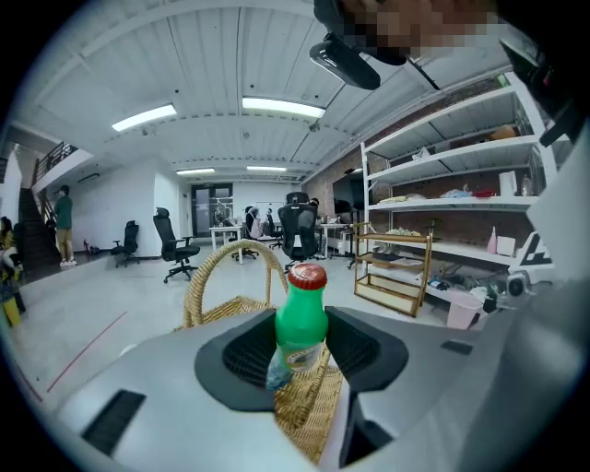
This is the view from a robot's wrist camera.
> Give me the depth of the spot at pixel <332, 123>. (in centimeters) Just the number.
235.5
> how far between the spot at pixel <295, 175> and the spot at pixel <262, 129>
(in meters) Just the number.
2.491
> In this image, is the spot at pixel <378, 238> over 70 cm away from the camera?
Yes.
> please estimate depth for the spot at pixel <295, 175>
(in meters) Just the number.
4.907
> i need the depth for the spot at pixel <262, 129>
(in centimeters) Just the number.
251.3
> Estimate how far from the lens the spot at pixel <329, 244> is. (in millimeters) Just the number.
4058
